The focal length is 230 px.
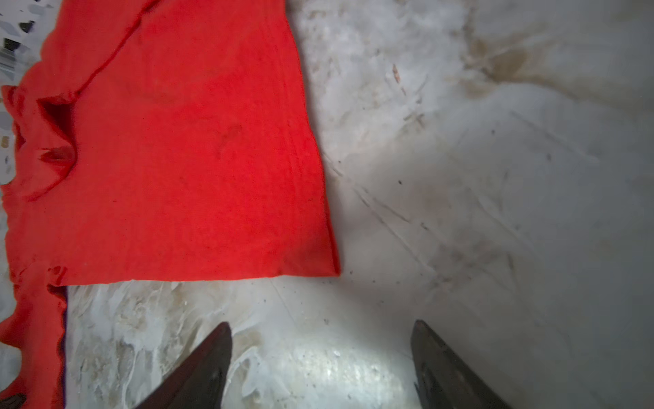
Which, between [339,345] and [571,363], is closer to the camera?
[571,363]

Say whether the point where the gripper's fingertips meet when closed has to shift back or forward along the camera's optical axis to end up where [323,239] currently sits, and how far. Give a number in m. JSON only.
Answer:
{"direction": "forward", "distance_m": 0.021}

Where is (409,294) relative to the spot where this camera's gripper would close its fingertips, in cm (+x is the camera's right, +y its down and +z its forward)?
(3.9, -1.3, 0.4)

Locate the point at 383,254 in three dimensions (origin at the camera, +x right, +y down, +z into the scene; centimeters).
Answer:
(2.8, 2.3, 10.5)

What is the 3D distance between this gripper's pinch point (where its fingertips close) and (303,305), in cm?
3.0

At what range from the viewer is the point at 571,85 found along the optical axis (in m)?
0.079

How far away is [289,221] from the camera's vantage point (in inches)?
5.05

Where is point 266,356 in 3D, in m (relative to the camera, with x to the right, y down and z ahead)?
(-0.032, 0.083, 0.132)

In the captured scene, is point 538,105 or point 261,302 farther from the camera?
point 261,302

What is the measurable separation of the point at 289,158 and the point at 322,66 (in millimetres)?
52

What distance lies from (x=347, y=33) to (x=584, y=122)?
10.6 centimetres

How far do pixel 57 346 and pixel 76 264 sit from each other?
9.3 cm

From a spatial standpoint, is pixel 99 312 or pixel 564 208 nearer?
pixel 564 208

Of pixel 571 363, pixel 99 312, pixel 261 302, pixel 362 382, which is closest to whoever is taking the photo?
pixel 571 363

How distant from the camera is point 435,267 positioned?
0.311ft

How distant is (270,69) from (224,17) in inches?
2.74

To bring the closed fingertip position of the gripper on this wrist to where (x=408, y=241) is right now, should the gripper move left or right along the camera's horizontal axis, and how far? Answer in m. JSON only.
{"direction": "right", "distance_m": 0.039}

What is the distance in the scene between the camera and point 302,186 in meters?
0.127

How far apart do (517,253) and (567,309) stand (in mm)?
20

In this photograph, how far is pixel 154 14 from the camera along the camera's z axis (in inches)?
8.47

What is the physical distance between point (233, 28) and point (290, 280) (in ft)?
0.546

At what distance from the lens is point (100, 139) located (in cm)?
25.7

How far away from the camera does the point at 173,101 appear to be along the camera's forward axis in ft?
0.631

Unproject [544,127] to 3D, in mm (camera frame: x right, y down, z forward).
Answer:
(80, -25, 82)

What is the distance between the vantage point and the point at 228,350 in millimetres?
92

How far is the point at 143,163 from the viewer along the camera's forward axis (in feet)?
0.685

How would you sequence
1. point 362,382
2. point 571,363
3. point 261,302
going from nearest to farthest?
point 571,363 → point 362,382 → point 261,302
